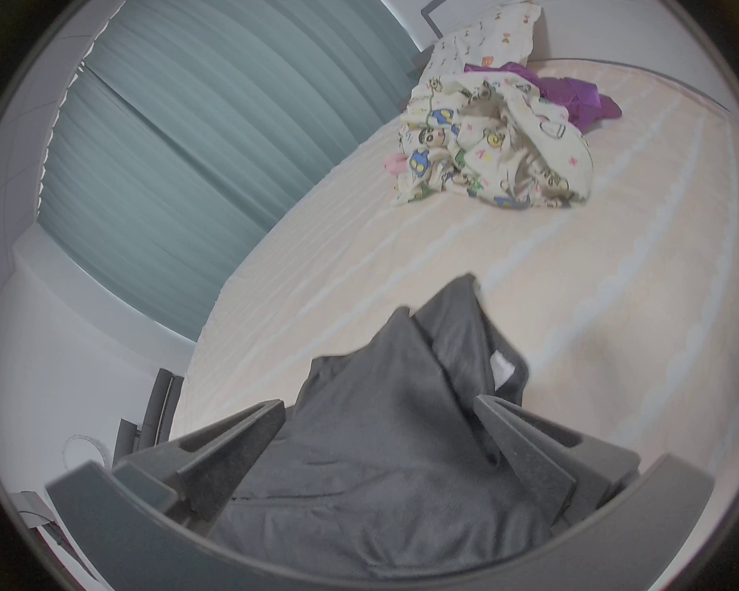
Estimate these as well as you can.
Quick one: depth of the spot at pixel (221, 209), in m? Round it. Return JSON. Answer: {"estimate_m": 1.25}
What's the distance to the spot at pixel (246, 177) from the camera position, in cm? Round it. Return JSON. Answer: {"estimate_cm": 117}
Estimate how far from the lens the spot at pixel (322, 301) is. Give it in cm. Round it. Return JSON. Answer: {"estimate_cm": 32}
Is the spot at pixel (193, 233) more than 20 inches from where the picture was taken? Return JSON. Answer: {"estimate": true}
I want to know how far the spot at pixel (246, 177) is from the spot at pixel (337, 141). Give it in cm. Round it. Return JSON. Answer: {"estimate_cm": 65}
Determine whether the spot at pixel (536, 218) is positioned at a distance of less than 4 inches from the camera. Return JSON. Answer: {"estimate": false}
